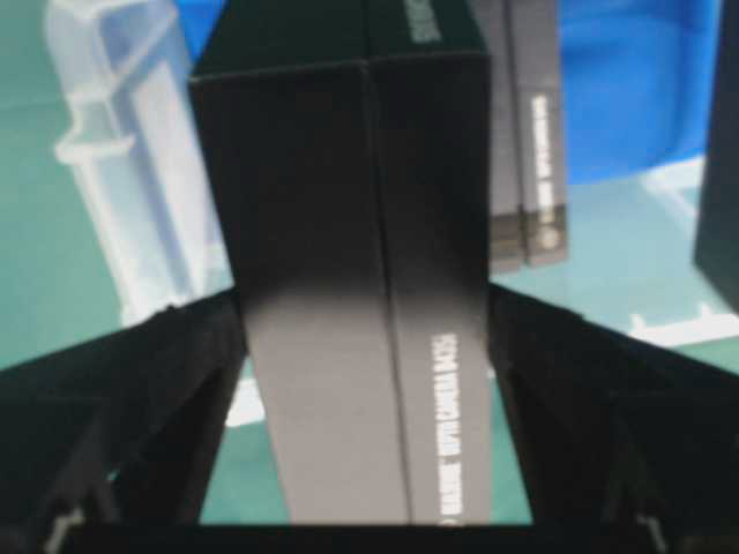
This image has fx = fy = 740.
Prompt: Estimate how far from the lens the spot at pixel (194, 324) is.
A) 5.1 inches
B) 0.5 inches
C) 1.2 inches
D) 2.4 inches
Response: A

Prompt: Tell me by how much the spot at pixel (176, 485) is farther from the camera than the spot at pixel (636, 501).
A) 0.9 inches
B) 1.4 inches
C) 2.2 inches
Response: B

Prompt: Compare the depth of the spot at pixel (573, 395) and the spot at pixel (529, 121). Which is farther?
A) the spot at pixel (529, 121)
B) the spot at pixel (573, 395)
Response: A

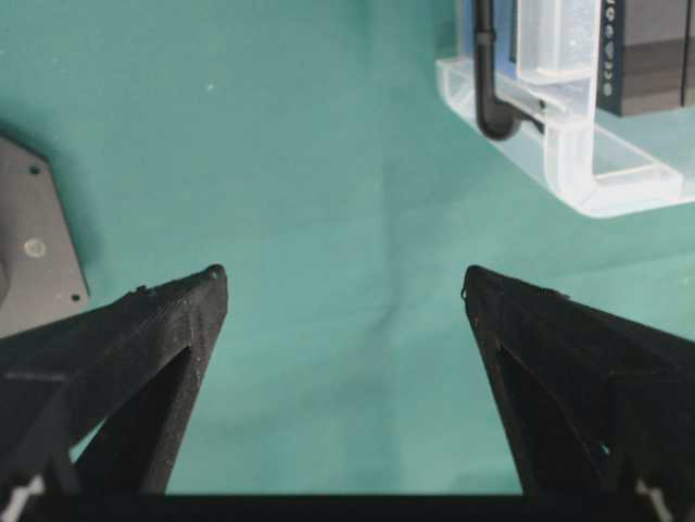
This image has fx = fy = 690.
Prompt: Estimate how far from the lens the spot at pixel (579, 312) is.
A) 1.1 inches
B) 2.9 inches
C) 1.8 inches
D) 4.8 inches
Response: D

Prompt: Compare the depth of the spot at pixel (673, 262) and the spot at pixel (205, 172). Which is farther?
A) the spot at pixel (205, 172)
B) the spot at pixel (673, 262)
Response: B

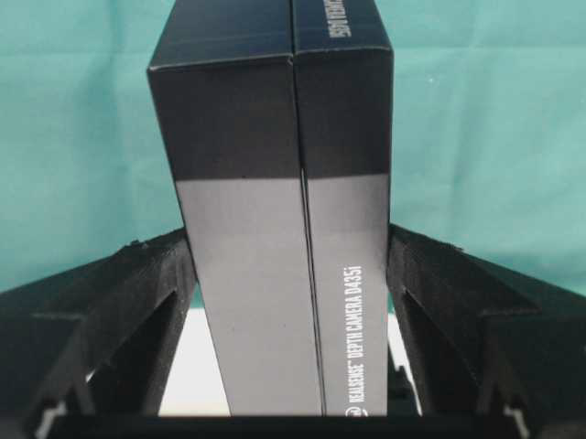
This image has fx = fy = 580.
Prompt: Estimate how far from the lens the spot at pixel (34, 65) is.
A) 16.5 inches
B) 8.6 inches
Response: A

Prompt: Compare the depth of the spot at pixel (320, 397) and the spot at pixel (40, 198). Which is farther?
A) the spot at pixel (320, 397)
B) the spot at pixel (40, 198)
Response: B

